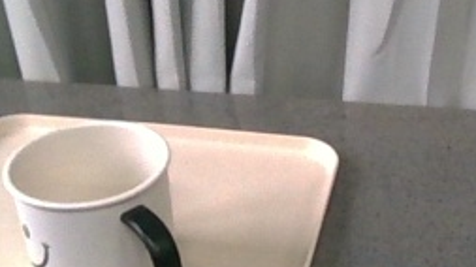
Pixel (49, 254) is 4.9 centimeters above the table.
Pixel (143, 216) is 7.5 centimeters above the table.
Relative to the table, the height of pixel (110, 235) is 6.4 centimeters.
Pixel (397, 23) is 8.4 centimeters above the table.
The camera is 31.1 centimeters above the table.
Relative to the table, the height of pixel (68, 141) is 8.1 centimeters.
